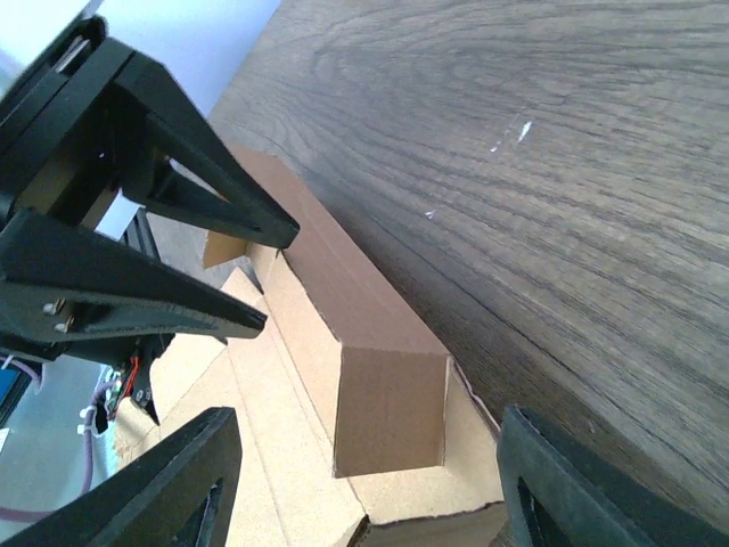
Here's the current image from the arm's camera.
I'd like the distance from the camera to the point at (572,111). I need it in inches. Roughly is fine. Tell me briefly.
It's 8 inches away.
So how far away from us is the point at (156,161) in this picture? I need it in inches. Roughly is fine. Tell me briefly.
The camera is 7 inches from the point at (156,161).
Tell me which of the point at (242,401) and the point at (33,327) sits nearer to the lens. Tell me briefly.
It's the point at (33,327).
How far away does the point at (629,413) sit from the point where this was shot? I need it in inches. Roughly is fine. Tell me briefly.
I'd estimate 6 inches.
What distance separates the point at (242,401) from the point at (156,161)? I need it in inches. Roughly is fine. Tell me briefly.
Approximately 7 inches.
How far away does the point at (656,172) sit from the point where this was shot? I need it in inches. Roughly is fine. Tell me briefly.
The camera is 7 inches from the point at (656,172).
